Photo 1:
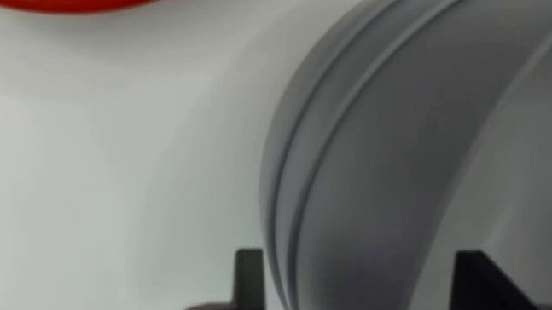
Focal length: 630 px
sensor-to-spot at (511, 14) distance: 15.4 cm.
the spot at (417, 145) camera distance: 14.8 cm.
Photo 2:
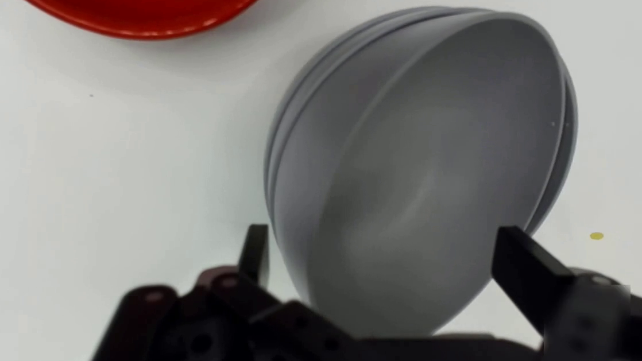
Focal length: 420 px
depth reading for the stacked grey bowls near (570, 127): 23.9 cm.
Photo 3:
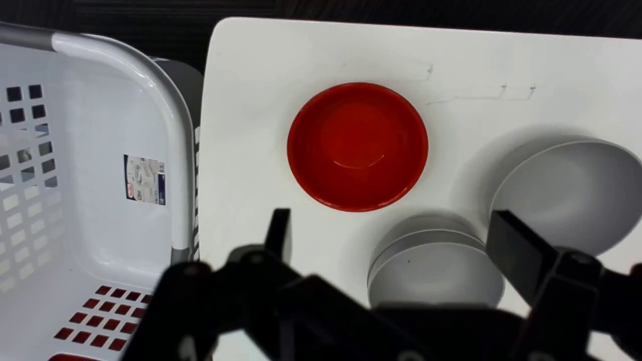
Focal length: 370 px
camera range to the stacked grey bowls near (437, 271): 54.3 cm.
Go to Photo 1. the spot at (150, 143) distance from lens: 25.6 cm.
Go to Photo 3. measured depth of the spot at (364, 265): 56.8 cm.
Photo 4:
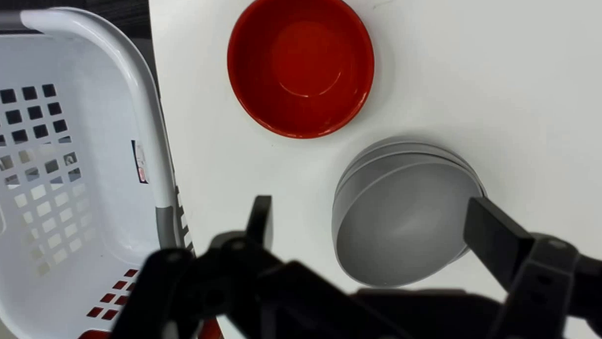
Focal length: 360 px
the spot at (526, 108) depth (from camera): 41.9 cm.
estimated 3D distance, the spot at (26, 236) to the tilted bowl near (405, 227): 82.0 cm.
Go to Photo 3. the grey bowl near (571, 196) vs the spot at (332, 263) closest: The grey bowl near (571, 196).
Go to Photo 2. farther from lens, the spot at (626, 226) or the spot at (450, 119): The spot at (626, 226).
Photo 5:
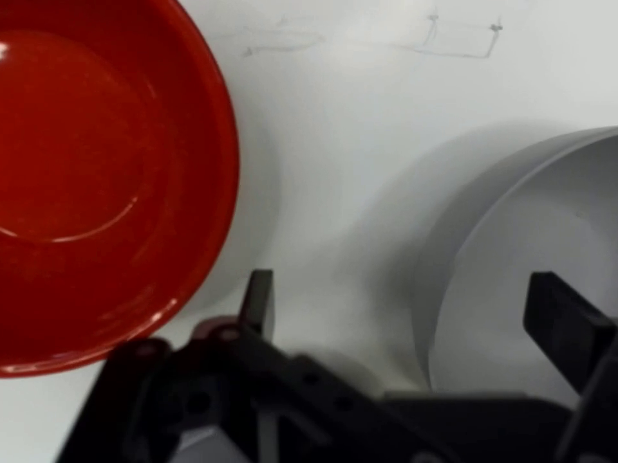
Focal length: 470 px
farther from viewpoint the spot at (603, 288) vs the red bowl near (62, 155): The spot at (603, 288).
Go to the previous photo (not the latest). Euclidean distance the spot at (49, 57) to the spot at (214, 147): 56.5 cm.
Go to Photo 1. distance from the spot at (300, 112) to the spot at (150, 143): 8.3 cm.
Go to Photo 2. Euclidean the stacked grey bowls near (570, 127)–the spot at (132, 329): 24.1 cm.
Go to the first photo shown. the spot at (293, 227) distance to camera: 18.3 cm.
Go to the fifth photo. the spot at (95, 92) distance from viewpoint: 20.5 cm.
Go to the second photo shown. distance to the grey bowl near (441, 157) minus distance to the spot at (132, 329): 20.5 cm.
